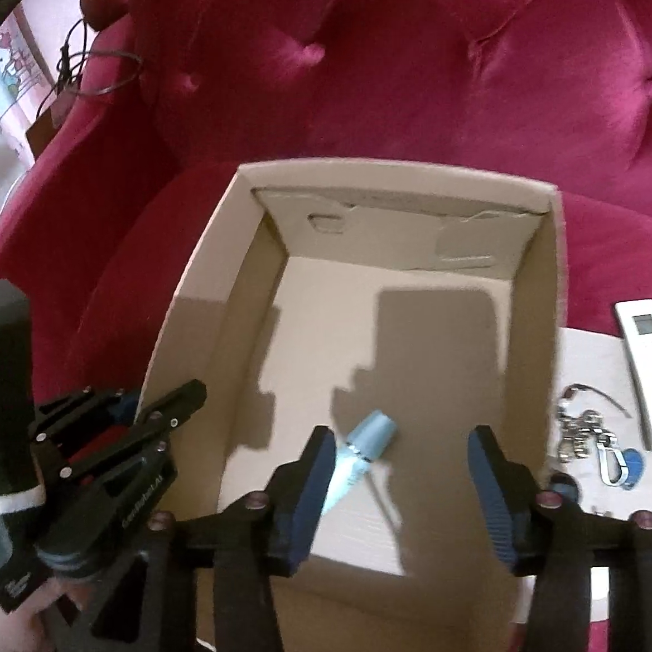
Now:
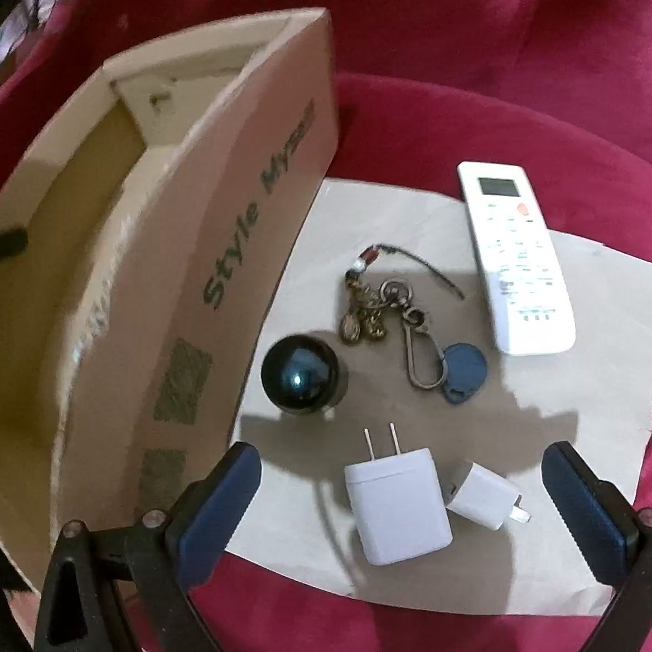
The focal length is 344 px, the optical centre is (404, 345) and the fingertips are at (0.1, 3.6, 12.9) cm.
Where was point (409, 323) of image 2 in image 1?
[601, 443]
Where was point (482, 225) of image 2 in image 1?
[640, 362]
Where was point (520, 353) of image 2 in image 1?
out of view
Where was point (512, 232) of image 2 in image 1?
out of view
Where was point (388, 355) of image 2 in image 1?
[589, 466]
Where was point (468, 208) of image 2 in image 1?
[628, 345]
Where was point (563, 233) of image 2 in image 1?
out of view
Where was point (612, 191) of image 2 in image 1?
out of view
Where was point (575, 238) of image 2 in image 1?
out of view
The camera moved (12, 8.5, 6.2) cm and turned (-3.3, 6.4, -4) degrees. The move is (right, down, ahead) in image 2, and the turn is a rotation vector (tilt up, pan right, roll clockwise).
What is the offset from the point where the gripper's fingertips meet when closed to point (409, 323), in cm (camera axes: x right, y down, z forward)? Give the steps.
Match in image 1: (601, 443)
Lens distortion: too large to triangulate
Depth ~ 18.6 cm
Right of the camera = (x - centre x) * depth / focal length = (409 - 404) * 18.6 / 344 = 0.3 cm
Down from the camera = (y - centre y) * depth / focal length = (323 - 345) * 18.6 / 344 = -1.2 cm
Offset = (right, down, depth) - fingertips = (0.3, -1.2, 18.6) - (0.1, 3.6, 12.9) = (0.2, -4.8, 5.7) cm
Between the fingers? no
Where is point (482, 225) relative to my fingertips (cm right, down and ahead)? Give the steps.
Match in image 1: (640, 362)
Lens distortion: too large to triangulate
Depth ~ 18.9 cm
Right of the camera ~ 4.6 cm
Down from the camera ~ -7.0 cm
Offset = (right, down, depth) - fingertips = (4.6, -7.0, 18.9) - (0.1, 3.6, 12.9) = (4.5, -10.6, 6.0) cm
Between the fingers? no
